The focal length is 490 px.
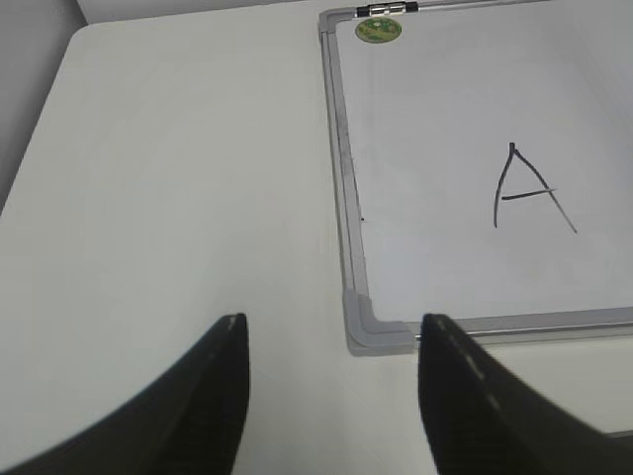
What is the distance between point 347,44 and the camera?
575mm

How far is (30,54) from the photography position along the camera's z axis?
0.555 meters

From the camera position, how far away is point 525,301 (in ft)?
1.167

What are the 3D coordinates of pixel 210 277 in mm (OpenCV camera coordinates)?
(-86, 45, 391)

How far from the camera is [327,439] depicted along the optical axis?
12.18 inches

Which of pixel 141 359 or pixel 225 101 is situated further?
pixel 225 101

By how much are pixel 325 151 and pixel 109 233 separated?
0.687 ft

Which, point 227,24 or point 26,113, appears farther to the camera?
point 227,24

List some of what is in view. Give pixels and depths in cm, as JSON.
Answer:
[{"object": "white table", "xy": [179, 177], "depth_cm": 46.2}]

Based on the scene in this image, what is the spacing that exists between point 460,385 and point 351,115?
42.9 centimetres

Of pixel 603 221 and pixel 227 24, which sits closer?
pixel 603 221

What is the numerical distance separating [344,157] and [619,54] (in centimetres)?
32.6

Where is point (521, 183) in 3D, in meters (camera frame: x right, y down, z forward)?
(0.178, -0.033, 0.424)

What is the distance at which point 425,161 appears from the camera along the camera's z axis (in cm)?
44.9

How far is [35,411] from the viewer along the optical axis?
1.094 feet

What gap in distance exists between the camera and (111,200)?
1.477 feet

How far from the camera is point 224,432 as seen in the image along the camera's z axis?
9.8cm

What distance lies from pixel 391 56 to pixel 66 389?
0.451m
